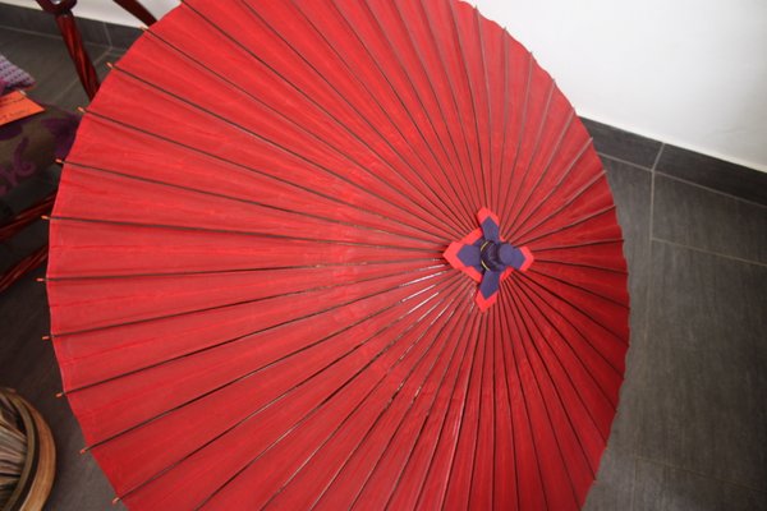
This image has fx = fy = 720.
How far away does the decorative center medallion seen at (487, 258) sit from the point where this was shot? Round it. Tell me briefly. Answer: 0.93 meters.
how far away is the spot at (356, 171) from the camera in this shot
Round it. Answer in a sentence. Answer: The spot at (356, 171) sits about 0.92 meters away.
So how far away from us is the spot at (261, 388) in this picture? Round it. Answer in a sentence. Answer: I'd estimate 0.86 meters.
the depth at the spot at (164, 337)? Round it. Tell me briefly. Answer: Looks like 0.85 meters.
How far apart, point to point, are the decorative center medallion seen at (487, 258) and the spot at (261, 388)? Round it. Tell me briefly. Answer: 0.33 meters
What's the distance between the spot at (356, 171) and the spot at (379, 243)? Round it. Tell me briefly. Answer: Estimated: 0.10 meters.
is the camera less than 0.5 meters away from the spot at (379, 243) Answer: no
